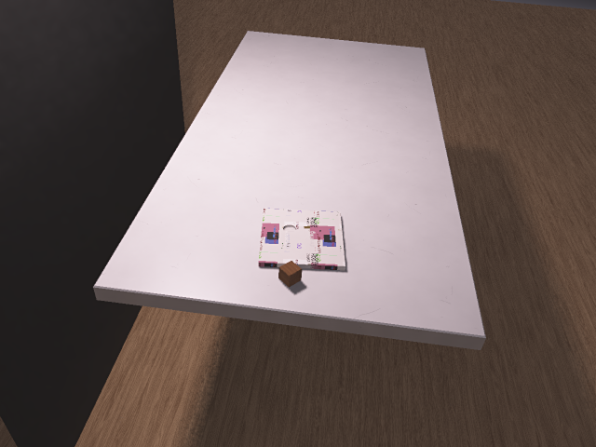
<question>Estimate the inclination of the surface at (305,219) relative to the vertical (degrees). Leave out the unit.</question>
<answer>90</answer>
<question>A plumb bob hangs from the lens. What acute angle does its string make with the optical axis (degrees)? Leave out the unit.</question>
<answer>51</answer>
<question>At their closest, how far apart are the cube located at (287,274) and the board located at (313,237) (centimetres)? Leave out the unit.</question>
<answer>0.8</answer>
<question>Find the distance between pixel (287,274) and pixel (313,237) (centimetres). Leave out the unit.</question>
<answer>10.8</answer>
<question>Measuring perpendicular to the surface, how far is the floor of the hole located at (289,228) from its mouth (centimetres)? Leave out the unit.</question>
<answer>0.4</answer>
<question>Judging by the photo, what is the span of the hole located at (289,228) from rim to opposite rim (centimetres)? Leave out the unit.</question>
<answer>2.1</answer>
